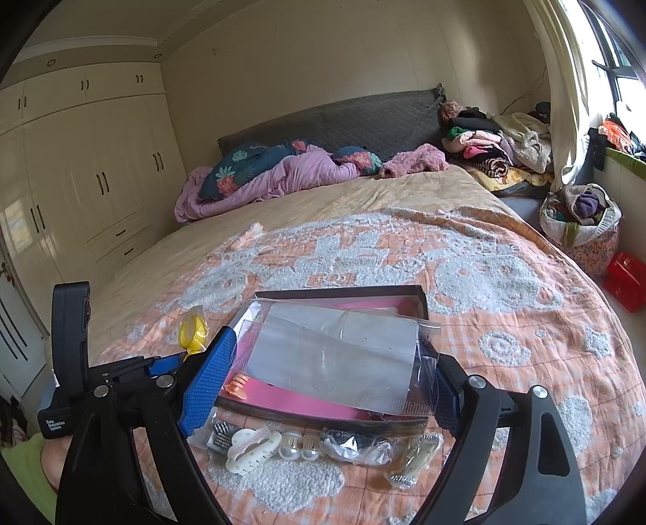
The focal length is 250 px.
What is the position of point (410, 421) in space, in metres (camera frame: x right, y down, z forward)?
(0.082, 0.143, 0.185)

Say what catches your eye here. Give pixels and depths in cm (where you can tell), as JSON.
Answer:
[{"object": "laundry basket", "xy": [583, 231]}, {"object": "purple quilt", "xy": [259, 178], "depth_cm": 152.9}, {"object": "wide clear plastic bag", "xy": [335, 351]}, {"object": "white cloud-shaped hair clip", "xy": [252, 446], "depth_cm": 20.9}, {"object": "red box", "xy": [628, 279]}, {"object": "wardrobe", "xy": [81, 182]}]

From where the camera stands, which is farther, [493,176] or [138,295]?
[493,176]

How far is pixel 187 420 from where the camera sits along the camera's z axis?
5.7cm

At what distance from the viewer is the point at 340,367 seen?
0.089 meters

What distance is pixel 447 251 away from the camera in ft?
1.666

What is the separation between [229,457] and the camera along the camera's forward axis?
198mm

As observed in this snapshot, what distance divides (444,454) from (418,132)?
2056mm

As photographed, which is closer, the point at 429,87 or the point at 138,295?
the point at 138,295

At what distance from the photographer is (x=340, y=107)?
180.8 centimetres

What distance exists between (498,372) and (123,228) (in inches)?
107.25

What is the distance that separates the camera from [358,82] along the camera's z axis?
1.755 meters

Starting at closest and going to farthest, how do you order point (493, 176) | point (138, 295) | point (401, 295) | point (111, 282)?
1. point (401, 295)
2. point (138, 295)
3. point (111, 282)
4. point (493, 176)

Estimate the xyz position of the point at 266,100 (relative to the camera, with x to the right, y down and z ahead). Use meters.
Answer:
(-0.541, -1.629, 2.026)

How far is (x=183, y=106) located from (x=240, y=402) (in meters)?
3.228

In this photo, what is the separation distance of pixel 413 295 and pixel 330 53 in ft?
7.796

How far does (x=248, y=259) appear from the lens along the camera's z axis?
2.319 ft

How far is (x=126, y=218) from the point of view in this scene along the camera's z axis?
1.867 m
